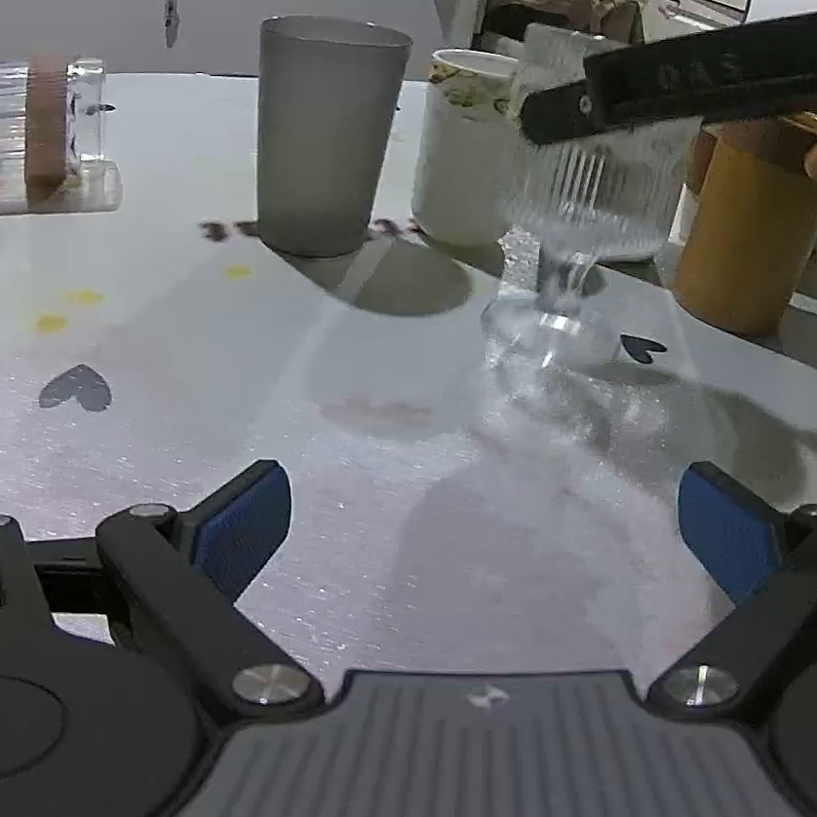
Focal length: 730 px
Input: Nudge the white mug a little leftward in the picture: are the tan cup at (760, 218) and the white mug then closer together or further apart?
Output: further apart
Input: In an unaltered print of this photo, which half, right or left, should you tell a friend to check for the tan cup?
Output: right
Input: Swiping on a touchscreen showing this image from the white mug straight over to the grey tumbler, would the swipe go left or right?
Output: left
